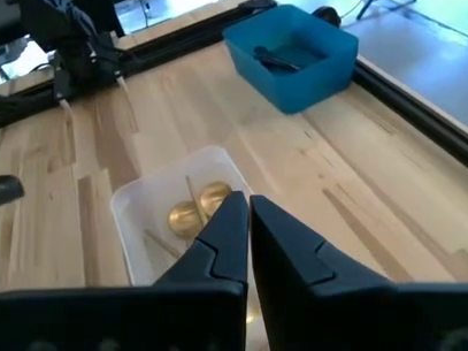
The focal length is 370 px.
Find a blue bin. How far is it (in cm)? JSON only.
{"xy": [308, 42], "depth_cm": 58.9}
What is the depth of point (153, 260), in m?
0.388
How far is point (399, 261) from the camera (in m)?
0.329
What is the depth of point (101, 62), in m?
0.668
